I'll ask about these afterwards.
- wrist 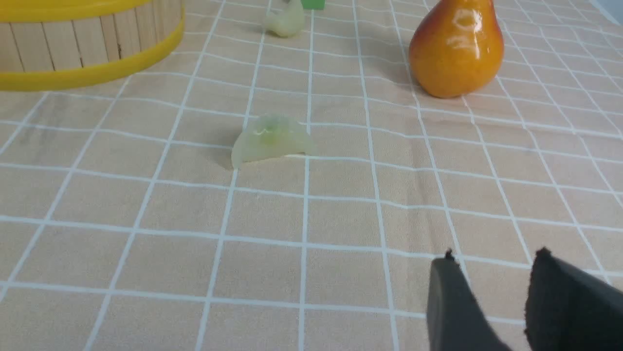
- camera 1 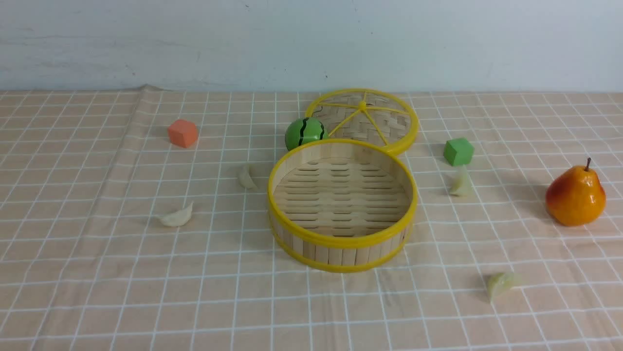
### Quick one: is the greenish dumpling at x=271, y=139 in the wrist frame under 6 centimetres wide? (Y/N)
Y

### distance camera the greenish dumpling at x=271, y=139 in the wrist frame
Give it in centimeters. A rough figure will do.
Approx. 31 centimetres

